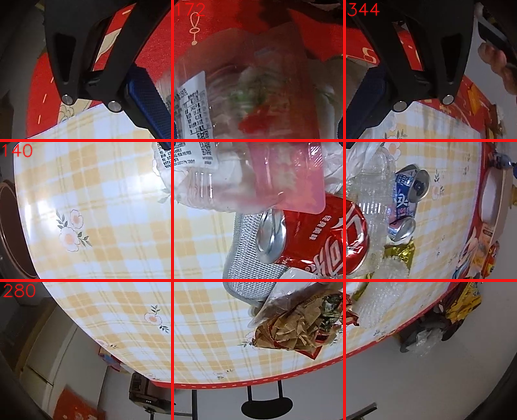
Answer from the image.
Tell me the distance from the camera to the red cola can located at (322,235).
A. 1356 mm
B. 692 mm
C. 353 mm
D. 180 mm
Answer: D. 180 mm
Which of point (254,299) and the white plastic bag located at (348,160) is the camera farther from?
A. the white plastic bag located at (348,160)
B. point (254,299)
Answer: B. point (254,299)
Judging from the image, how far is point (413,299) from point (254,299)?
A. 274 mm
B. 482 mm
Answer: B. 482 mm
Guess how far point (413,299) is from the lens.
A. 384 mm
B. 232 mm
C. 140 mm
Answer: A. 384 mm
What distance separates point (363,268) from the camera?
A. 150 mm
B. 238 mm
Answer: B. 238 mm
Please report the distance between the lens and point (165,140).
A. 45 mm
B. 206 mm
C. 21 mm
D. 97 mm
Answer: D. 97 mm
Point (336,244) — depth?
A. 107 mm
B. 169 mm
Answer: B. 169 mm
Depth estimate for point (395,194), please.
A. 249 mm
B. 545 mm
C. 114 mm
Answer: A. 249 mm
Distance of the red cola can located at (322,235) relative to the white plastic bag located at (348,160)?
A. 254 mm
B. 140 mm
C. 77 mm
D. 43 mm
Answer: C. 77 mm
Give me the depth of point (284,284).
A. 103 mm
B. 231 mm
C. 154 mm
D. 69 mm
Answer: B. 231 mm
